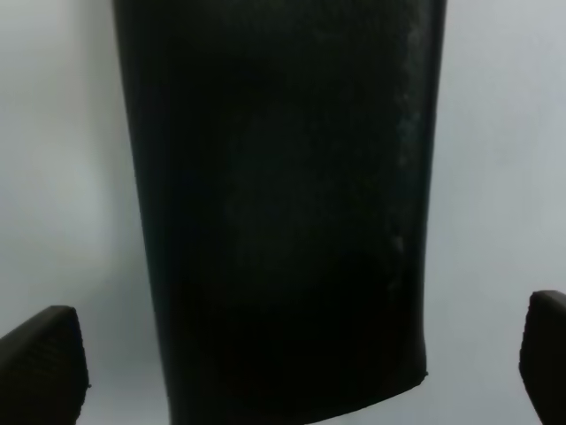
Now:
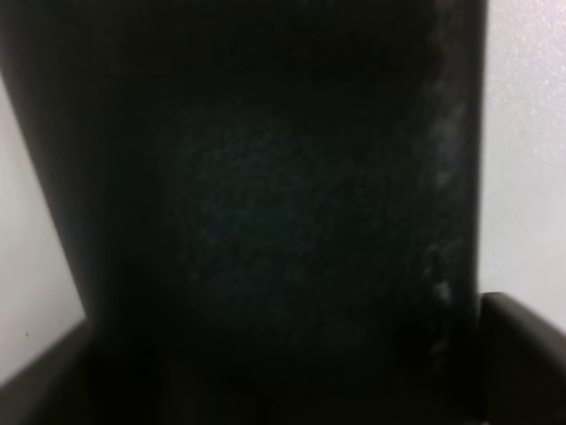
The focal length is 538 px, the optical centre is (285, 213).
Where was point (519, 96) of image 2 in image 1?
[487, 96]
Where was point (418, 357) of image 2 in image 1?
[410, 286]
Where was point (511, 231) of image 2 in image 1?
[485, 201]
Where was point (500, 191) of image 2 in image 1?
[475, 169]
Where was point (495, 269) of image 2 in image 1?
[473, 232]
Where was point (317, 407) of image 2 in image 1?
[333, 319]
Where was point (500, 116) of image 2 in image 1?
[473, 111]
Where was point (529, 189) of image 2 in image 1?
[497, 168]
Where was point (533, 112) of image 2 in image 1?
[498, 108]
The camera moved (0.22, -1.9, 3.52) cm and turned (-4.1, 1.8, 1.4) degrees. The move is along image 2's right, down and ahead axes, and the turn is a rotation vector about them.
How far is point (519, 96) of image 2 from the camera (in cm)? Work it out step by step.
In image 1: (487, 96)
Lens distortion: small
Without the rotation = (487, 96) rotated by (4.1, -1.8, -1.4) degrees = (468, 52)
Shift in x = 468 - 519 = -51 px
Pixels from centre = 468 - 285 = 183 px
Depth = (focal length * move right - pixels from centre * move ahead) / shift = (538 * 0.22 - 183 * 3.52) / (-51) = (118.36 - 644.16) / (-51) = -525.8 / (-51) = 10.3 cm
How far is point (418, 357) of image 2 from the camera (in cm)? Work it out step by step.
In image 1: (410, 286)
Lens distortion: small
Without the rotation = (410, 286) rotated by (4.1, -1.8, -1.4) degrees = (393, 244)
Shift in y = 244 - 357 = -113 px
Pixels from centre = 244 - 213 = 31 px
Depth = (focal length * move down - pixels from centre * move ahead) / shift = (538 * (-1.9) - 31 * 3.52) / (-113) = (-1022.2 - 109.12) / (-113) = -1131.32 / (-113) = 10.0 cm
